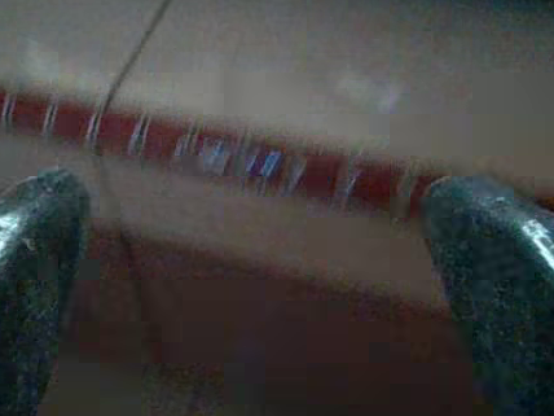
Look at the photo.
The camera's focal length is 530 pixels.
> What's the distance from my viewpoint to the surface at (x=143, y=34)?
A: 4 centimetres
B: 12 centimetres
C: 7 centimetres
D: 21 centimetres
D
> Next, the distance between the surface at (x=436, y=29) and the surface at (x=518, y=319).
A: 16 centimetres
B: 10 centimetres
A
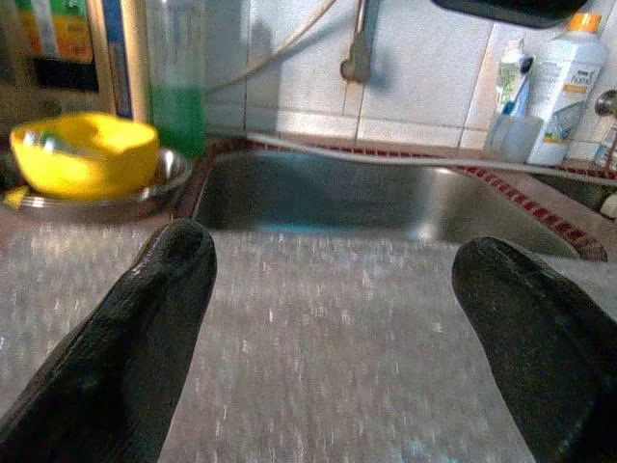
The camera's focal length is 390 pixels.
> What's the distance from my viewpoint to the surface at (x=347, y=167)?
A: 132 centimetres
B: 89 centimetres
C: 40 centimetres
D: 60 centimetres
D
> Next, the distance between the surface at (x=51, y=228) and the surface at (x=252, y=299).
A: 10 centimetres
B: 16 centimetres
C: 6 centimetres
B
